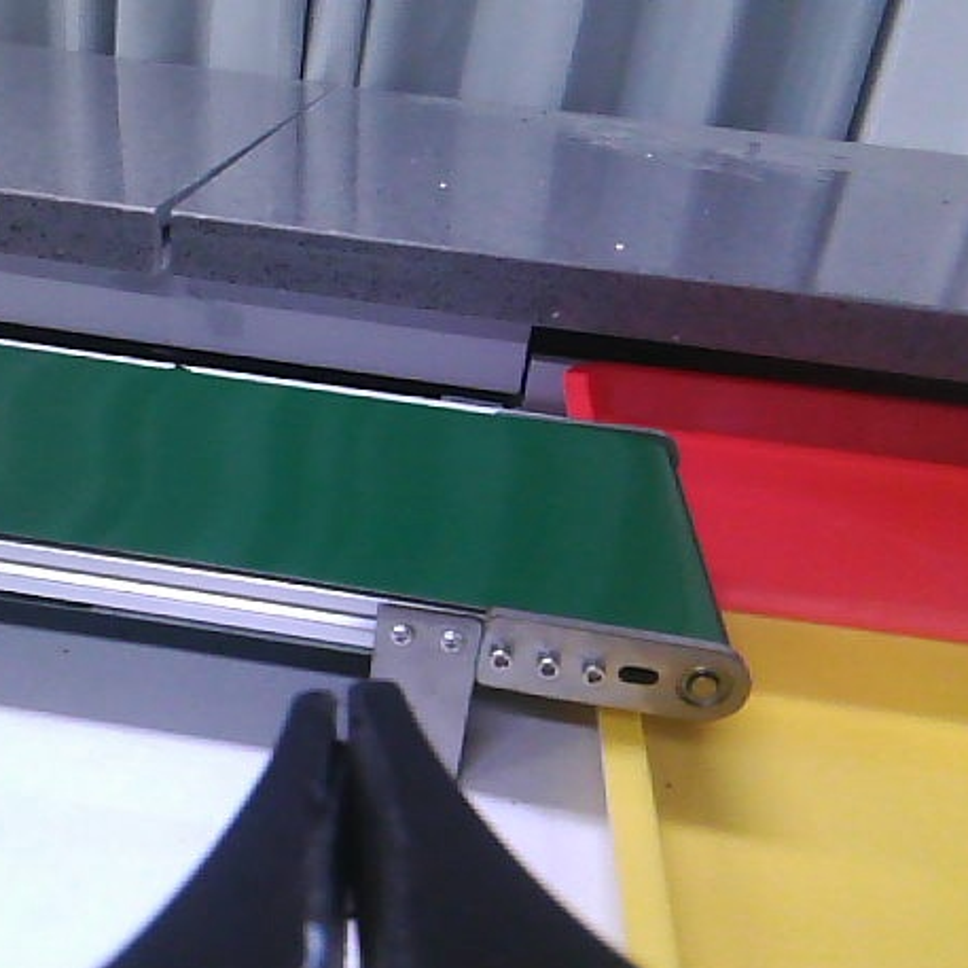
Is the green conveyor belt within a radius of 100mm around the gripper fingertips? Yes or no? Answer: no
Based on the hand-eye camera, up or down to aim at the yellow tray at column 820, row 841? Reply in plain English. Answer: Down, in the image.
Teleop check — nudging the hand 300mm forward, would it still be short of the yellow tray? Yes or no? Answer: no
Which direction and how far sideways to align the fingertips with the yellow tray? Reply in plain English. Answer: Close to 152mm to the right.
